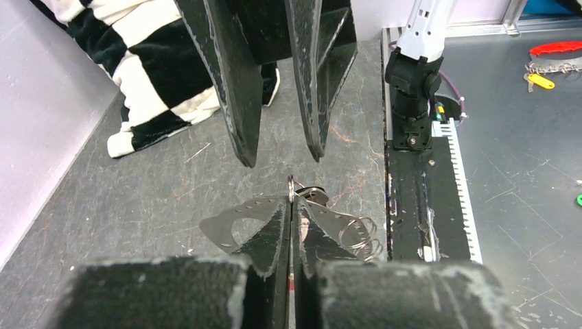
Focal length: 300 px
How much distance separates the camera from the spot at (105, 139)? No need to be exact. approx. 28 in
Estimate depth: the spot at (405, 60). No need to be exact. approx. 19 in
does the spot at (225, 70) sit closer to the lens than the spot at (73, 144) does yep
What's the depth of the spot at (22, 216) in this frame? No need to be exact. approx. 24 in
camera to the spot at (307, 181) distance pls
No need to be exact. approx. 22 in
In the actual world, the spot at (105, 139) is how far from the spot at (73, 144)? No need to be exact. approx. 3 in
